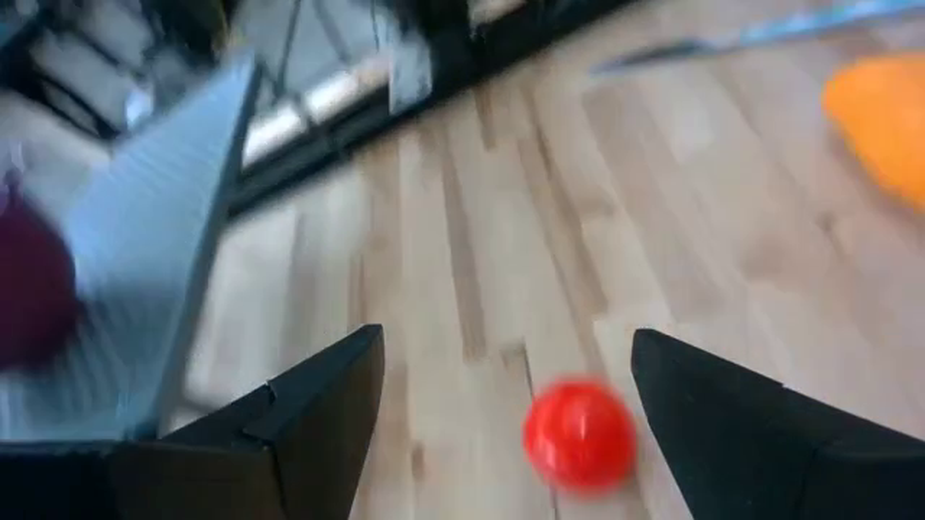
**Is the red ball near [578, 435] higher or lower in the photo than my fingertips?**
lower

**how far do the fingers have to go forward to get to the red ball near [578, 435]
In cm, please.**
approximately 7.7 centimeters

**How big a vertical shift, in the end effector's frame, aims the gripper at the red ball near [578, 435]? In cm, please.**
down by 9.0 centimeters

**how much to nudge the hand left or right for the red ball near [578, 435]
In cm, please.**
right by 4.1 centimeters

